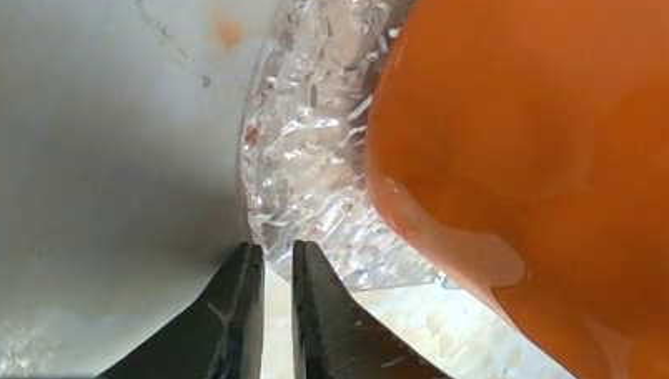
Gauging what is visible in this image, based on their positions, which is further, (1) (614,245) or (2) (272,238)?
(2) (272,238)

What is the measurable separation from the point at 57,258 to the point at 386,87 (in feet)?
0.244

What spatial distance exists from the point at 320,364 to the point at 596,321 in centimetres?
5.6

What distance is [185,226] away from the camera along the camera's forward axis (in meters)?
0.133

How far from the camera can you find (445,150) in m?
0.141

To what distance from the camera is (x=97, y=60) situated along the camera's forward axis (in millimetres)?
101

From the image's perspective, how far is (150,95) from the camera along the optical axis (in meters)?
0.111

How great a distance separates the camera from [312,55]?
135 millimetres

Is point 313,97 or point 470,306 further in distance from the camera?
point 470,306

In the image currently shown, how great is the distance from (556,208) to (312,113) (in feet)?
0.160

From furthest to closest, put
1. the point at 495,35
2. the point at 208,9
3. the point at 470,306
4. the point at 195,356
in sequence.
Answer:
the point at 470,306 > the point at 495,35 > the point at 208,9 > the point at 195,356

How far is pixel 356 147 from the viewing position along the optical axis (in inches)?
6.22

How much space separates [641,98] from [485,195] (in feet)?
0.102

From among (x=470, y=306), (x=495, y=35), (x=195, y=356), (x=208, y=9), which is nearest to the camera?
(x=195, y=356)

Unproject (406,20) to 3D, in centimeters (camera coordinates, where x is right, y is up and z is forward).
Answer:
(1.4, 3.5, 14.8)

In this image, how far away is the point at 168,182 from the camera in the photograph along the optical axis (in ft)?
0.407

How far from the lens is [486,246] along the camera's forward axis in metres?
0.138

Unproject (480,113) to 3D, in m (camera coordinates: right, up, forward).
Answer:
(0.027, 0.014, 0.136)

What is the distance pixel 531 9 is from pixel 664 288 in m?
0.054

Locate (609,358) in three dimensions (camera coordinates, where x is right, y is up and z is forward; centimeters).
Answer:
(4.6, -2.8, 12.5)

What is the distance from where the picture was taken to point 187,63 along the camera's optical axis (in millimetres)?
113

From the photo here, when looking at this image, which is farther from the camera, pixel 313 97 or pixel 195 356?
pixel 313 97

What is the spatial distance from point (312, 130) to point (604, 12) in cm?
5.7
